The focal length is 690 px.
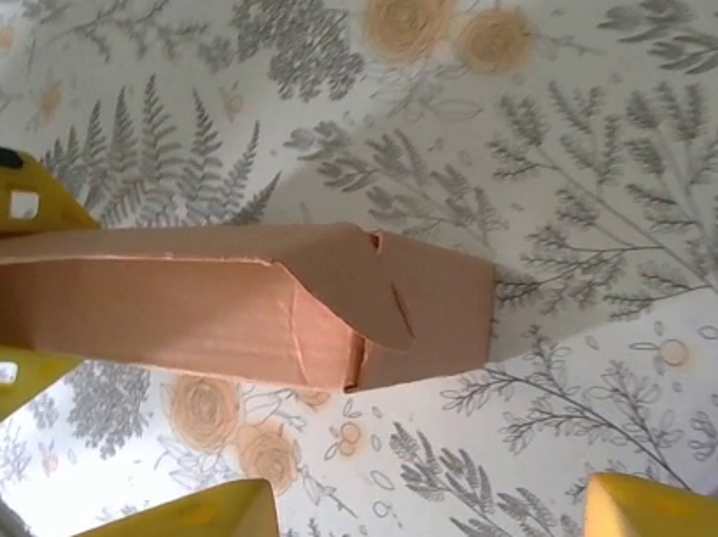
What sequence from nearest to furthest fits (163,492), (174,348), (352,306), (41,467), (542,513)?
1. (352,306)
2. (174,348)
3. (542,513)
4. (163,492)
5. (41,467)

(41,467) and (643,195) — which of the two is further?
(41,467)

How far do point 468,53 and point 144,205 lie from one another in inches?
6.95

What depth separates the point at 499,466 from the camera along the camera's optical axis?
0.26 metres

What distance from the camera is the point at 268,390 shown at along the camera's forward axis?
0.30 metres

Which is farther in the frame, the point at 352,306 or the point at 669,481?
the point at 669,481

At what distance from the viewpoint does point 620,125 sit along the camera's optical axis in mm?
243

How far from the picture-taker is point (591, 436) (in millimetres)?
241

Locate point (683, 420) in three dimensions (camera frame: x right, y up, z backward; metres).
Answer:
(0.112, -0.053, -0.226)

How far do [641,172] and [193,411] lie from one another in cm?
22.1

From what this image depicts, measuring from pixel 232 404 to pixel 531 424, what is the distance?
0.14 m

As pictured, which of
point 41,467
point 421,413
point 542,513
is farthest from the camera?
point 41,467

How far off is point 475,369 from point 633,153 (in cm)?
9.9

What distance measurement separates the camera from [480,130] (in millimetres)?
269

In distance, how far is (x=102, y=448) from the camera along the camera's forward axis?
347 mm

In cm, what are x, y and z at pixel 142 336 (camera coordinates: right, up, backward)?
(-6.1, -1.9, -20.1)

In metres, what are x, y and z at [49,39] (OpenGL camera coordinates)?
(-0.171, 0.127, -0.390)

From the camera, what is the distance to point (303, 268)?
0.467ft

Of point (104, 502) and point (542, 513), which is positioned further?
point (104, 502)

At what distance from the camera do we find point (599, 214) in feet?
0.80

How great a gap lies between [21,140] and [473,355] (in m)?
0.29

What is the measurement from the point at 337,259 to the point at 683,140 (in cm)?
15.0

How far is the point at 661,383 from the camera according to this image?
0.23 metres
